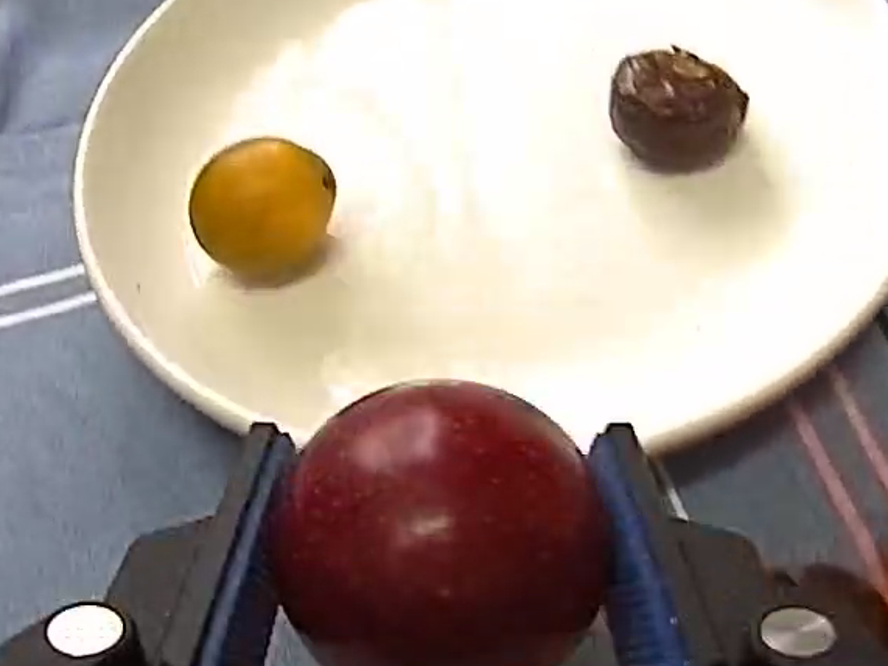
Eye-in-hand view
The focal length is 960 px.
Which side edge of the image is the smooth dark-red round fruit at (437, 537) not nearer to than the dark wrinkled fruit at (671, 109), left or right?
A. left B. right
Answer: B.
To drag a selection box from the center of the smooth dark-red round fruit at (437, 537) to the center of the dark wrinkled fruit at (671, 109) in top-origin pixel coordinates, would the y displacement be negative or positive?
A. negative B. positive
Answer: A.
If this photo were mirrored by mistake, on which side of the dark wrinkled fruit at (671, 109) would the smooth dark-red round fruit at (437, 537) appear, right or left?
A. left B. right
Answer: B.
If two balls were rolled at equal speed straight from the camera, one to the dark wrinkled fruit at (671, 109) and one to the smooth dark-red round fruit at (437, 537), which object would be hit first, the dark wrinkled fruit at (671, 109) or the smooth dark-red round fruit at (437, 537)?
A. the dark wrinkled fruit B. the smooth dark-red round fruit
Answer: B.
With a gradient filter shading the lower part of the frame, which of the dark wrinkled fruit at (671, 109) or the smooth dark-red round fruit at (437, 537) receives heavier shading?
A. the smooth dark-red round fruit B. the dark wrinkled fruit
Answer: A.
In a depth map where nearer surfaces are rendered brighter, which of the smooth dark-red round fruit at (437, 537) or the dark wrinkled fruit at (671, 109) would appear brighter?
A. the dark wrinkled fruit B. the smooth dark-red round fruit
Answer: B.
